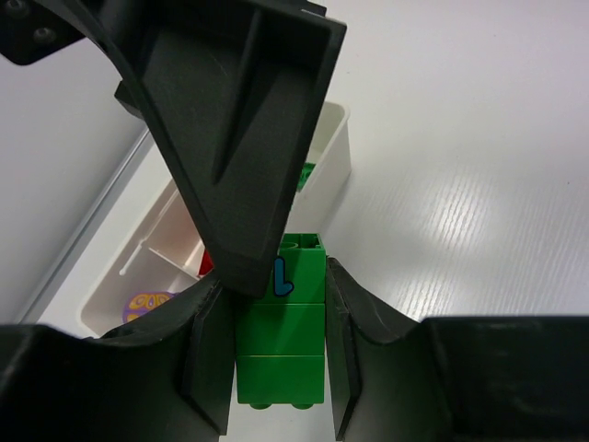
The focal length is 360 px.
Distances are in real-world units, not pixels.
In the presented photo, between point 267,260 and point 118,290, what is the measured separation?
0.313 m

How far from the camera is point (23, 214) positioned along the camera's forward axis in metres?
0.468

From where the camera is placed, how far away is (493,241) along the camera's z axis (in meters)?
0.344

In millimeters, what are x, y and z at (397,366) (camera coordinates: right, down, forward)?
(13, 19, 47)

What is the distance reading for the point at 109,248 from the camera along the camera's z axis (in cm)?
47.5

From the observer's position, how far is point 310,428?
1.065 feet

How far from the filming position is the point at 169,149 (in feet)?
0.336

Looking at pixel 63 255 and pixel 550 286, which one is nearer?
pixel 550 286

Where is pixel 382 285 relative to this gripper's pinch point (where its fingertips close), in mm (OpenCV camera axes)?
(90, 45, 208)

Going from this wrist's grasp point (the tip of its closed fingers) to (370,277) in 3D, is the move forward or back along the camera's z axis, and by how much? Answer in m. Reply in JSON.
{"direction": "forward", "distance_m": 0.214}

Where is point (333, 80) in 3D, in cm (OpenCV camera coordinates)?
(4.8, -18.8, 48.1)

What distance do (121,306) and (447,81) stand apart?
447 mm

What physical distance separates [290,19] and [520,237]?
0.329 metres

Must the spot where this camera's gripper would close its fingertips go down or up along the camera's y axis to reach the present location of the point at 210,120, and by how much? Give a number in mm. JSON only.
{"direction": "up", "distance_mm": 48}

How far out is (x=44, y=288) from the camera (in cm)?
50.7

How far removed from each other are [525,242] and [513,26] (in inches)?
11.02

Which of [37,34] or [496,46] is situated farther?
[496,46]

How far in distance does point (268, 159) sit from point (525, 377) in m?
0.086

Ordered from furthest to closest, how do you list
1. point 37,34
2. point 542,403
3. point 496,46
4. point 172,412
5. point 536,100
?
point 496,46 → point 536,100 → point 37,34 → point 172,412 → point 542,403

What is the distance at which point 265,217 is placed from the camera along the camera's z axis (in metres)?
0.104

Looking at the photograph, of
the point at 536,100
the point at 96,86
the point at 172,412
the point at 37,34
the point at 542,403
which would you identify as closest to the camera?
the point at 542,403

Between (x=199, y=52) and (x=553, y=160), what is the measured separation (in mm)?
381

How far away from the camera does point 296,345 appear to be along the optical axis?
125 mm

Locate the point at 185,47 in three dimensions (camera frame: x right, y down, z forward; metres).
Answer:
(-0.034, -0.052, 0.108)

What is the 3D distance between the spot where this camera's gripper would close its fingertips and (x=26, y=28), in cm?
15.6

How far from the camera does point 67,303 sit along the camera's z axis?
1.504ft
